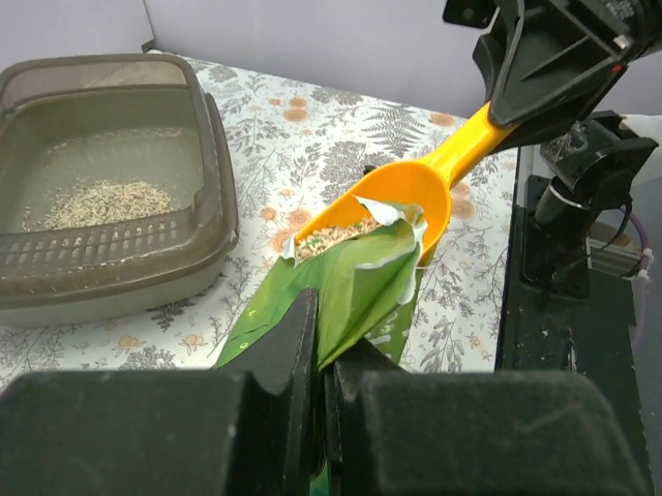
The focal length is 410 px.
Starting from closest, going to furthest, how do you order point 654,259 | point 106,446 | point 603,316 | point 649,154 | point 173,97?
point 106,446, point 649,154, point 603,316, point 654,259, point 173,97

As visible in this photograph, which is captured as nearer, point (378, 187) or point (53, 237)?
point (378, 187)

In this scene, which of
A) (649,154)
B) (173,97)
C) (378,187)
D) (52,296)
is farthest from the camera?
(173,97)

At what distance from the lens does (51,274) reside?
32.0 centimetres

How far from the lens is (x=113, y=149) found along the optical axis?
22.07 inches

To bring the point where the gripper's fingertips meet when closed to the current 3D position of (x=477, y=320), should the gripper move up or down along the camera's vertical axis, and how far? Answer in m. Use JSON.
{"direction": "down", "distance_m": 0.051}

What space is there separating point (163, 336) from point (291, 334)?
1.034 feet

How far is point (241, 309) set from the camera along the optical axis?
0.399 meters

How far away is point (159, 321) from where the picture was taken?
1.269ft

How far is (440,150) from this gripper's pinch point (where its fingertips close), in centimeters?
14.4

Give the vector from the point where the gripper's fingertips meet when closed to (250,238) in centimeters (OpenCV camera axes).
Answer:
(-8.1, -3.4, 31.6)

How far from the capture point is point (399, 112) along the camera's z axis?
671mm

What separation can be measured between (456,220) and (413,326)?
0.558ft

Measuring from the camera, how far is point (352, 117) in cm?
65.5

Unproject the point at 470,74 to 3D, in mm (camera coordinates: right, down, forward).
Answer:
(243, -292, 664)

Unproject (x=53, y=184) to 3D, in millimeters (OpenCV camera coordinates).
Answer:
(-340, -85, 506)

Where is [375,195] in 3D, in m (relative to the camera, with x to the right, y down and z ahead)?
(0.033, -0.035, 0.252)

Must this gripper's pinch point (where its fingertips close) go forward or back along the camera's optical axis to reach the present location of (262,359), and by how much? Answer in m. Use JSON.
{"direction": "back", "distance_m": 0.064}

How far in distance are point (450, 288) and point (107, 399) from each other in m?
0.425

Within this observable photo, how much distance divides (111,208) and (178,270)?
188mm

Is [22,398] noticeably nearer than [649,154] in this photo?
Yes

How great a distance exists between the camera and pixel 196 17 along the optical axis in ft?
2.525

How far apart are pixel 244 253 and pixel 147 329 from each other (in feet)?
0.414

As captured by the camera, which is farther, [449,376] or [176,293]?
[176,293]

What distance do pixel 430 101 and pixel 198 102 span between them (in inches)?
16.90

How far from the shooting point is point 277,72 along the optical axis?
786mm

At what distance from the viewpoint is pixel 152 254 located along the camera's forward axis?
0.340 m
